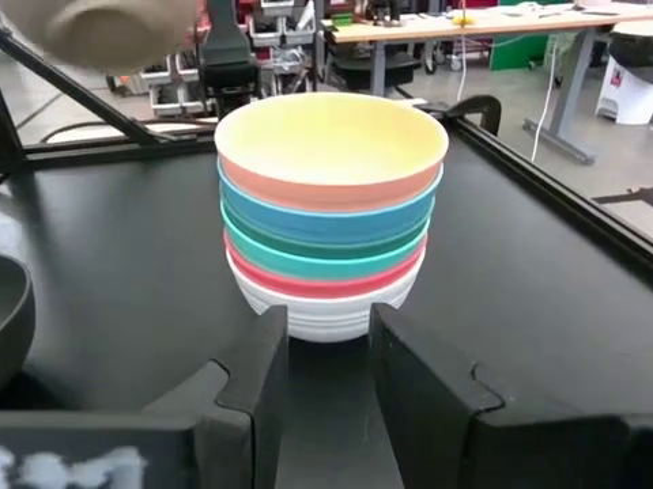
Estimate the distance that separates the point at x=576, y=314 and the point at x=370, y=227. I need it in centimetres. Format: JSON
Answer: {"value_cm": 23.3}
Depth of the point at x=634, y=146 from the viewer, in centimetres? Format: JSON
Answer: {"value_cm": 382.4}
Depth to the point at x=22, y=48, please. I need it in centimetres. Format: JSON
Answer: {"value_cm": 60.1}
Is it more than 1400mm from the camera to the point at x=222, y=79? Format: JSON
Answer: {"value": false}
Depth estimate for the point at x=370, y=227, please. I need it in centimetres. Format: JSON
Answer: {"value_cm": 26.7}
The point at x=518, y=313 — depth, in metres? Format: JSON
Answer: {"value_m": 0.392}
